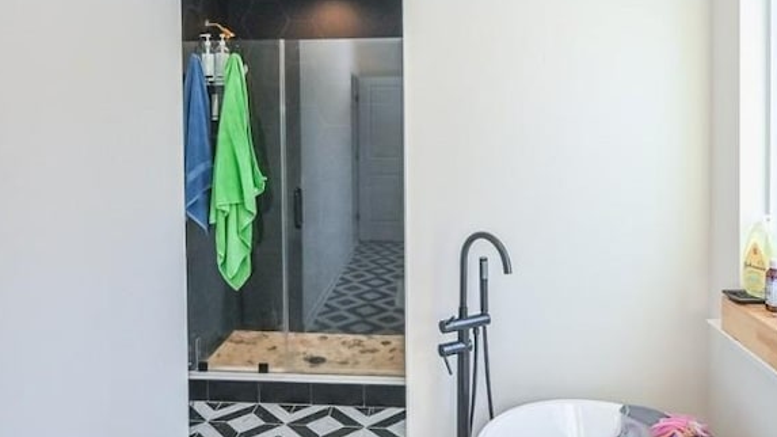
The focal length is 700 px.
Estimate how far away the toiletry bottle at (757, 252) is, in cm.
215.8
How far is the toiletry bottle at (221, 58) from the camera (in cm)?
384.6
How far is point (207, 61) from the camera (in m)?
3.84
